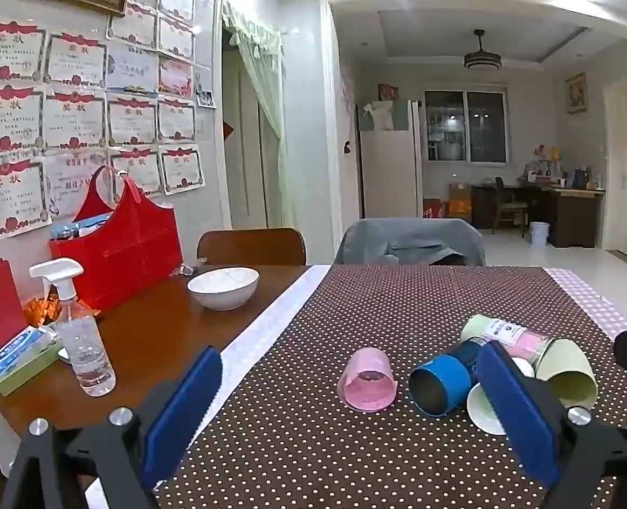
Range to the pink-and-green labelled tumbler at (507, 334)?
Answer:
38.1 centimetres
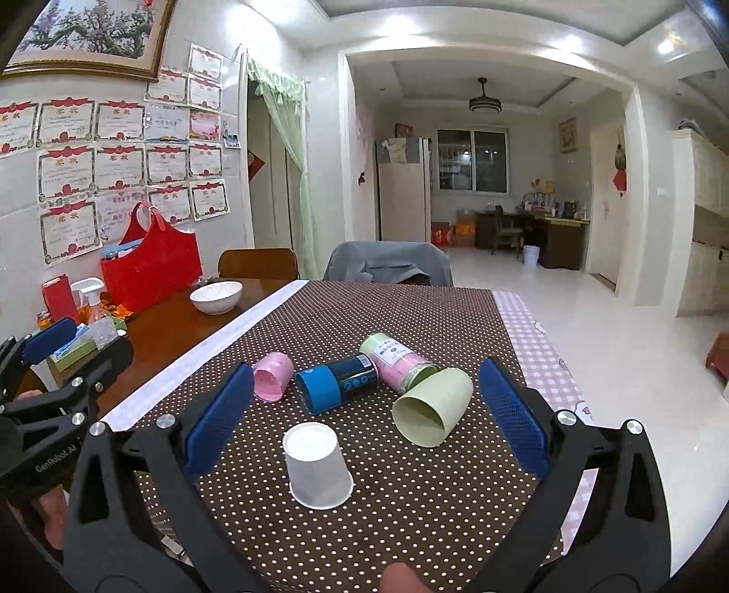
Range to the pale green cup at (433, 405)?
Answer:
29.0 centimetres
